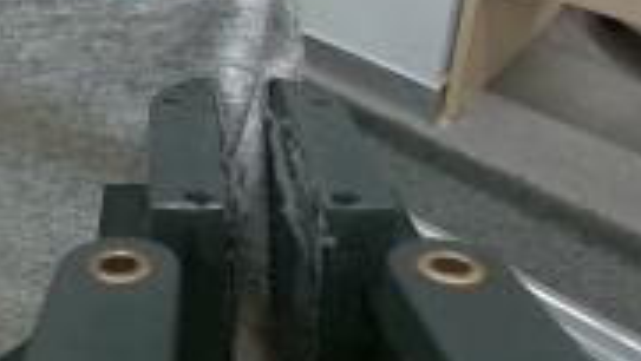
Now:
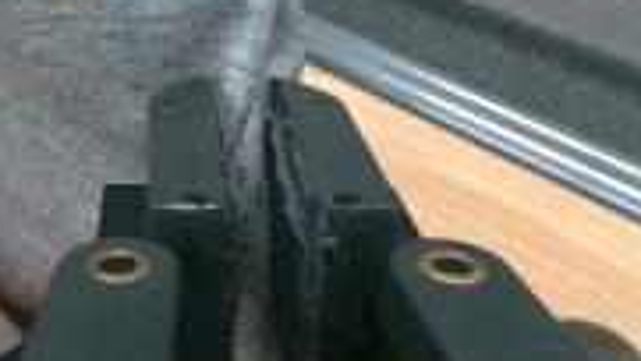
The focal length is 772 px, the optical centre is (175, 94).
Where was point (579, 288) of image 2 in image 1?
out of view
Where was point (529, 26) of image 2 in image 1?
[546, 194]
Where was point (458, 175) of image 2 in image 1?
out of view
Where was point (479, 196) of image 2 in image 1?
out of view
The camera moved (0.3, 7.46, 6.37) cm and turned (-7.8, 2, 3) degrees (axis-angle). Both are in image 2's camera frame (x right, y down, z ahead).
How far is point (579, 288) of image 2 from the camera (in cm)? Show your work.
In image 1: out of view, so can't triangulate
Depth by eye ≈ 32.7 cm
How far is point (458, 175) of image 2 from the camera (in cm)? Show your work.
In image 1: out of view, so can't triangulate
Depth by eye ≈ 37.4 cm
